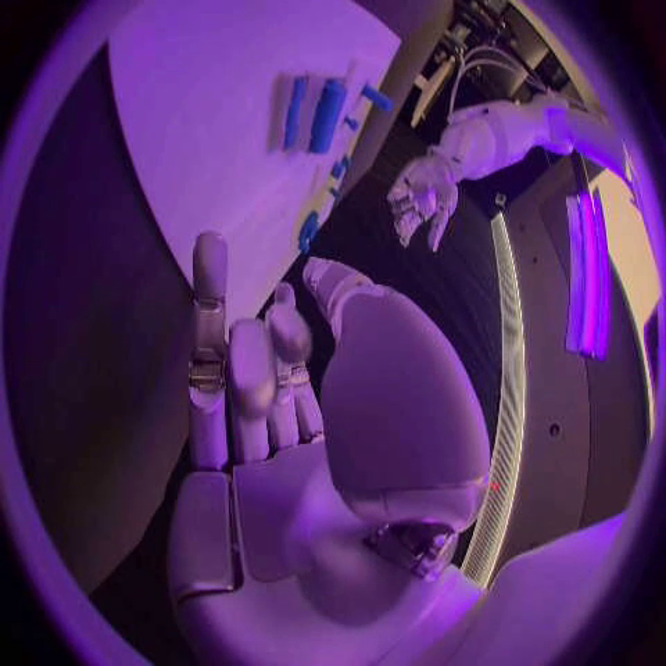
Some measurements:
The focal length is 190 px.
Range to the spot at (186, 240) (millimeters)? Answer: 106 millimeters
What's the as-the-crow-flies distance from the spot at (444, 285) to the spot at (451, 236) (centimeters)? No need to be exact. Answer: 50 centimeters
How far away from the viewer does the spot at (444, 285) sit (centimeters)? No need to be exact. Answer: 119 centimeters
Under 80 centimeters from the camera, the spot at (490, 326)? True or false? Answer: false
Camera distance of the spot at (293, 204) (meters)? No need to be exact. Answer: 0.25 meters
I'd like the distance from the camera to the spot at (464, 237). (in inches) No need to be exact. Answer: 58 inches
